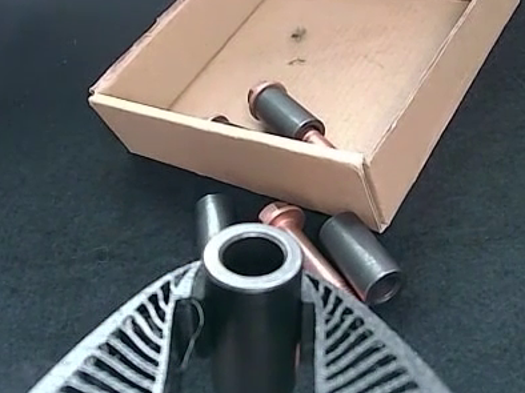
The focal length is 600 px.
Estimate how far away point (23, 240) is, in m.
0.313
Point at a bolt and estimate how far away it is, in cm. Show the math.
Position in the image: (283, 215)
Endpoints: (271, 204), (354, 294)
Size in the image = √((354 - 271)² + (294 - 204)²) = 122 px
True size ≈ 4.9 cm
Distance = focal length · true size / size in the image = 600 · 4.9 / 122 = 24.1 cm
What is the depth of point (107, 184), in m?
0.318
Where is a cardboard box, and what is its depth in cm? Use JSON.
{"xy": [377, 17], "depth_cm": 31.8}
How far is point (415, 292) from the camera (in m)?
0.218
